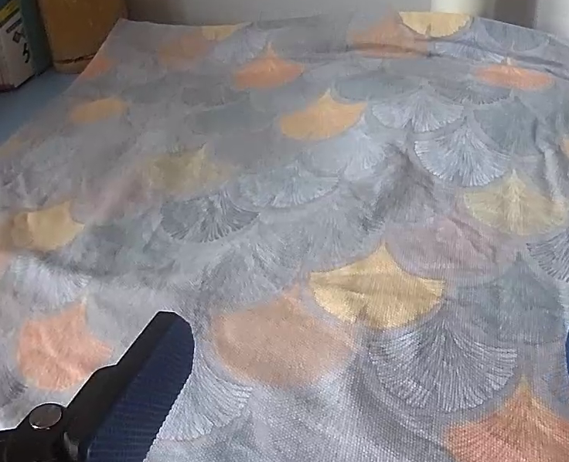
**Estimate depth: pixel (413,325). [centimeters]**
18.0

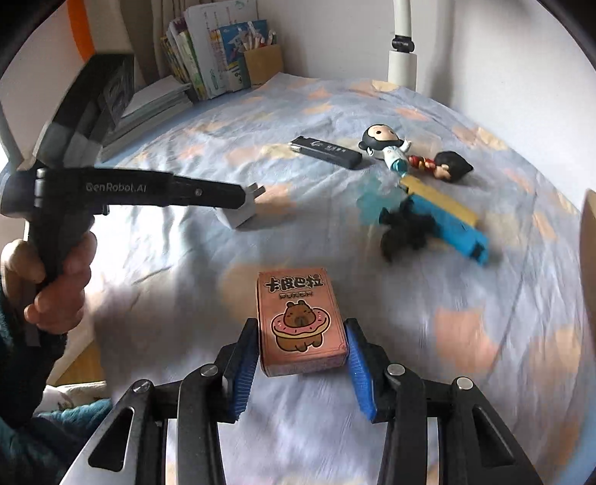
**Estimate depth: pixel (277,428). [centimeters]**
9.2

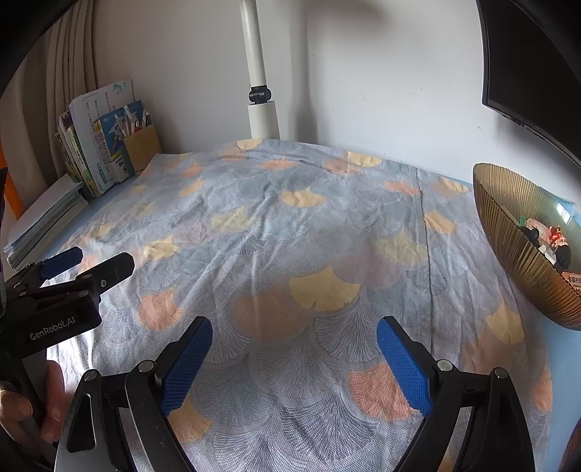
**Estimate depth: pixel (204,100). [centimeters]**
38.2

